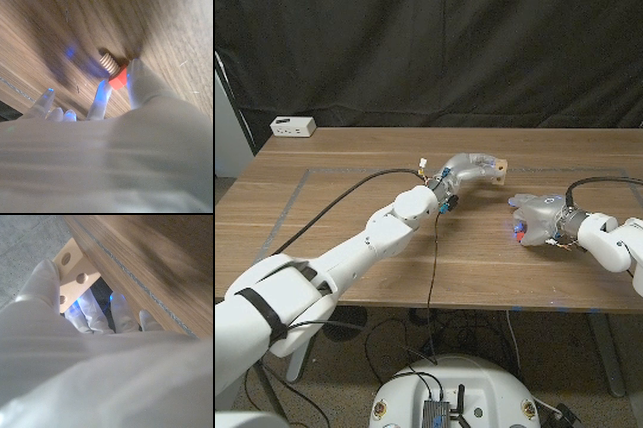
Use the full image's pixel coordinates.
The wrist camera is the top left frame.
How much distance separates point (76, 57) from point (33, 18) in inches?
2.29

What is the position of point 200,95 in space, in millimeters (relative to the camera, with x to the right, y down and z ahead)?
(93, -10, 162)

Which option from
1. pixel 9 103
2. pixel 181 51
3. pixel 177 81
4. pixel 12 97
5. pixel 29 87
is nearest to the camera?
pixel 181 51

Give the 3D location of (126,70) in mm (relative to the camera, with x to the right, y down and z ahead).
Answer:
(18, -33, 143)

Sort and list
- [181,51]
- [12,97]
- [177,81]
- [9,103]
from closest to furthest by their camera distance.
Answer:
1. [181,51]
2. [177,81]
3. [12,97]
4. [9,103]

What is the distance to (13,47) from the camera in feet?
0.55

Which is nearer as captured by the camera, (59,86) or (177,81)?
(177,81)

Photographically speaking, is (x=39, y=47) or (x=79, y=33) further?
(x=39, y=47)

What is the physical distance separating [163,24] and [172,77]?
55mm

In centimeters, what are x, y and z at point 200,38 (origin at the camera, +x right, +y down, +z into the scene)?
(6.5, -4.5, 11.4)

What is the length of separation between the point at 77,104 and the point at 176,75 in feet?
0.57

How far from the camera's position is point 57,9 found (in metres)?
0.11

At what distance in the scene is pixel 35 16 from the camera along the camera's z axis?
0.403ft

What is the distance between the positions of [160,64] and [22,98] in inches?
14.26

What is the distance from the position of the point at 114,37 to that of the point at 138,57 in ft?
0.10

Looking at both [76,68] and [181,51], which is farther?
[76,68]

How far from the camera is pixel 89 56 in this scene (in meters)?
0.15

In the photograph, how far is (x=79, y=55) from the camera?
0.505ft

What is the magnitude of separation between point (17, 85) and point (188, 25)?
0.33 metres

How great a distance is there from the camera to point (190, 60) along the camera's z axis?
0.13 m

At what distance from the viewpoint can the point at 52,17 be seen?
121 mm

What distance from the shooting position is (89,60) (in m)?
0.16

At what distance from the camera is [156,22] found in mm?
110
